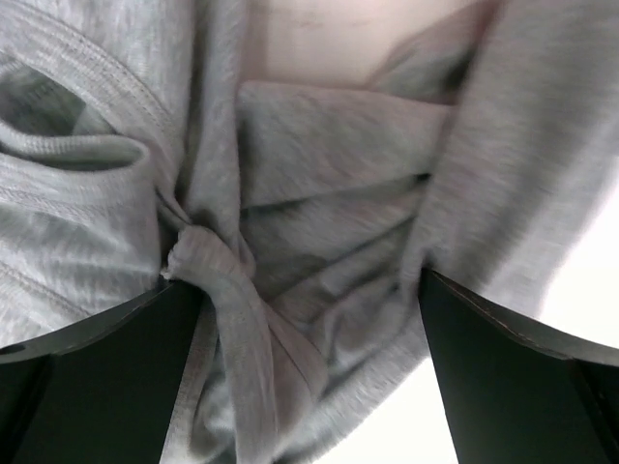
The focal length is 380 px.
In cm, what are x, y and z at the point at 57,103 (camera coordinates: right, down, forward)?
(-7.5, -4.0, 11.1)

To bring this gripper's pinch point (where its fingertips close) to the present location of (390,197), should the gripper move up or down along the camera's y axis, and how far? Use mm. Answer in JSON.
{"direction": "up", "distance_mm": 32}

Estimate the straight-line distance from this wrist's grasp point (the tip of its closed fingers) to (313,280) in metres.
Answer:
0.003

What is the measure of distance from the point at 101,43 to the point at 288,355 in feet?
0.392

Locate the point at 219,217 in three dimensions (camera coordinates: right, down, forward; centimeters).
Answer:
(-3.0, -0.7, 12.4)

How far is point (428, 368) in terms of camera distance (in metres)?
0.193

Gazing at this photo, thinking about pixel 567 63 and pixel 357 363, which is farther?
pixel 357 363

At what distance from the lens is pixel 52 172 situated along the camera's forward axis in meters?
0.103

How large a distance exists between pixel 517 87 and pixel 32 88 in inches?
5.89

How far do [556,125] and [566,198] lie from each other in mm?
32

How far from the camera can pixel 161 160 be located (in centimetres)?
11.3

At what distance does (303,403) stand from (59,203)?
111mm

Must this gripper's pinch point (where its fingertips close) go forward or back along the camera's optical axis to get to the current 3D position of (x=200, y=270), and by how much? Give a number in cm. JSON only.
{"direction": "back", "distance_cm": 3.0}

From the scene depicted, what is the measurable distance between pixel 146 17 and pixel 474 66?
0.103 metres

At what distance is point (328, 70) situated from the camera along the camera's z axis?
5.50 inches

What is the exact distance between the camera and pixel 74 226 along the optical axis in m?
0.114

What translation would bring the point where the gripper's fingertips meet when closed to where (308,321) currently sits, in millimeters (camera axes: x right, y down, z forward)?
(0, 17, 6)

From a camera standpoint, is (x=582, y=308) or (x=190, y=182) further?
(x=582, y=308)

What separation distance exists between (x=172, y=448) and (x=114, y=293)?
61mm

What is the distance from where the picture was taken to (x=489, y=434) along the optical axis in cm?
9.2

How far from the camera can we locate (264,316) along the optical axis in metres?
0.133

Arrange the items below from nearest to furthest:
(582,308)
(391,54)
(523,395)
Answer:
(523,395)
(391,54)
(582,308)

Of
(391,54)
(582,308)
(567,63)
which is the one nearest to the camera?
(567,63)

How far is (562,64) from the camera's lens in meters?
0.121

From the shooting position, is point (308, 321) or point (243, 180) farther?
point (308, 321)

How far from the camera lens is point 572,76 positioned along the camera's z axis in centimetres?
12.1

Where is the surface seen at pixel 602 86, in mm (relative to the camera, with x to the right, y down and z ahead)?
(93, -48, 119)
